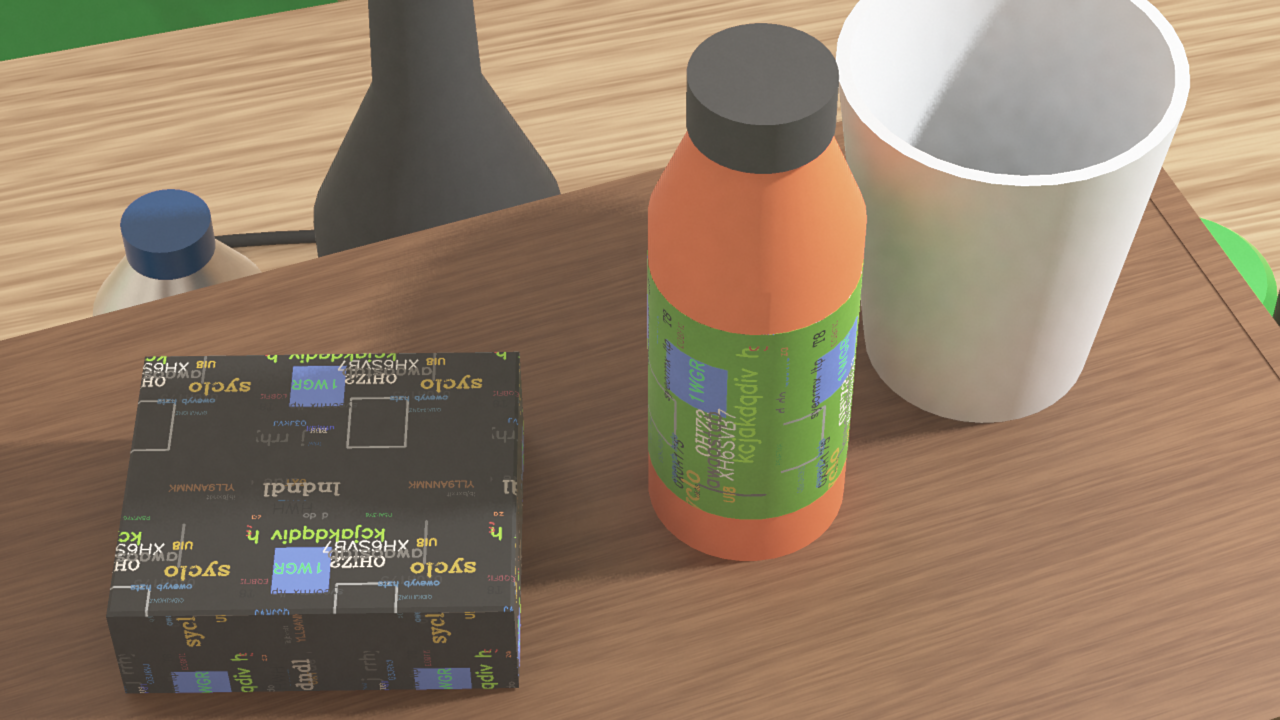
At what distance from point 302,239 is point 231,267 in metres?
0.159

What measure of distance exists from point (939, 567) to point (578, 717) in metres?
0.090

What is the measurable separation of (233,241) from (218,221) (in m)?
0.018

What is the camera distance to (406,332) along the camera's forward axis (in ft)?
2.115

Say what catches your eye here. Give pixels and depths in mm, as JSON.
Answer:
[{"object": "cup", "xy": [986, 247], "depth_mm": 569}, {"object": "box", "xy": [322, 524], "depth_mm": 567}]

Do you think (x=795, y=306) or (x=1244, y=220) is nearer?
(x=795, y=306)

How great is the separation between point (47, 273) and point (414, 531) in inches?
20.52

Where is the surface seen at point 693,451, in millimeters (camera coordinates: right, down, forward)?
(12, 20, 575)

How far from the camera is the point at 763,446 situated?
567mm

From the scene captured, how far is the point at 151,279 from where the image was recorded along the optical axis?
0.881 meters

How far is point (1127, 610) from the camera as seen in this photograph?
1.927 ft

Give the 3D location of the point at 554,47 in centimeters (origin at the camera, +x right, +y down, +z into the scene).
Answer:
(-3.7, -13.4, 113.7)

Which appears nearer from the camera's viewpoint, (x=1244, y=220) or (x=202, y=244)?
(x=202, y=244)

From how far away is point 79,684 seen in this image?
0.575 meters

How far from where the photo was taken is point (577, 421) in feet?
2.051

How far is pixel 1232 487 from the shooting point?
0.611 m

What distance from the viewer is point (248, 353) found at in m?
0.640

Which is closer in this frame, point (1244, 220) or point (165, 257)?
point (165, 257)
